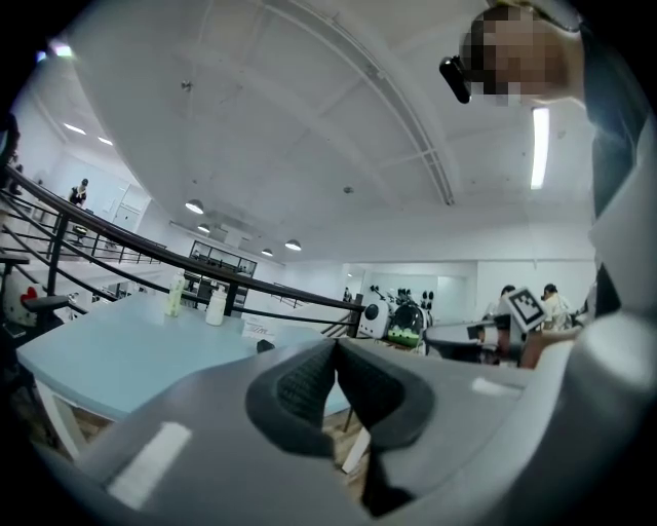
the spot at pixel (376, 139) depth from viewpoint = 2.2 m.
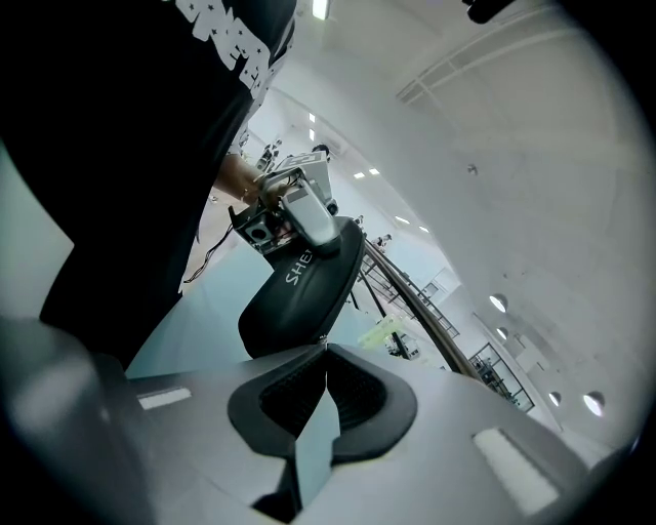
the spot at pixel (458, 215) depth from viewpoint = 2.9 m.
